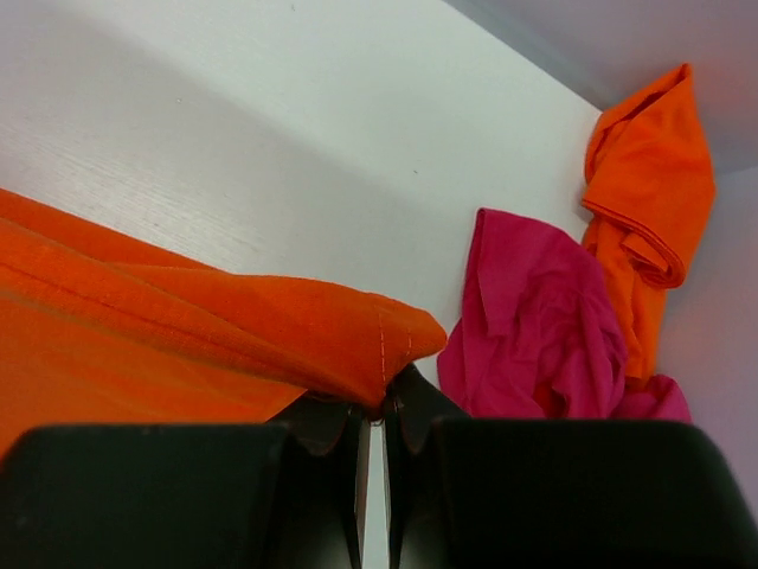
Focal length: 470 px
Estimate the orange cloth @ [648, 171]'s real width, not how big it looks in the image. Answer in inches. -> About 4.5 inches.
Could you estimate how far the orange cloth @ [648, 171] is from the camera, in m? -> About 0.447 metres.
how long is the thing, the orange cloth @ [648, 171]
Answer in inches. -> About 11.2 inches.
